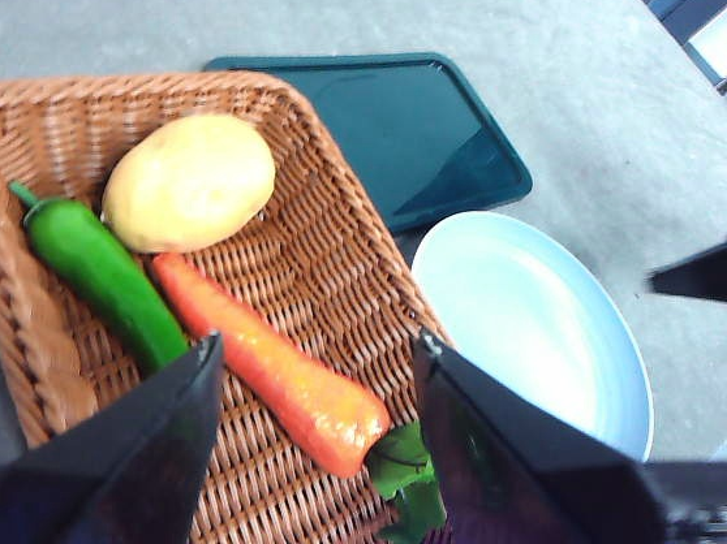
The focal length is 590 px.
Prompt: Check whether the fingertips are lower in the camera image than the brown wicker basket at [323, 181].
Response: Yes.

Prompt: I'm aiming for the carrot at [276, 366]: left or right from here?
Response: Left.

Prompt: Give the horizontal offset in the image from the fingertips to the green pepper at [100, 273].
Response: 3.8 inches left.

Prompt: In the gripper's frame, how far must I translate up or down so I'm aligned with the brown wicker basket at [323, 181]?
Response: 0.8 inches down.

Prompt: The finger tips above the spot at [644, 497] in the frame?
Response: Yes.

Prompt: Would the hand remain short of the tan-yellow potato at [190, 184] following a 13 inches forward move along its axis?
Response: No.

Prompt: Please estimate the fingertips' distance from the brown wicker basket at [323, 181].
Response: 8.5 inches.

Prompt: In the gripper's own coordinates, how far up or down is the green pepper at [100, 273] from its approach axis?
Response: 1.5 inches down.

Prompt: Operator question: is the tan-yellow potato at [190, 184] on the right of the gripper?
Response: No.

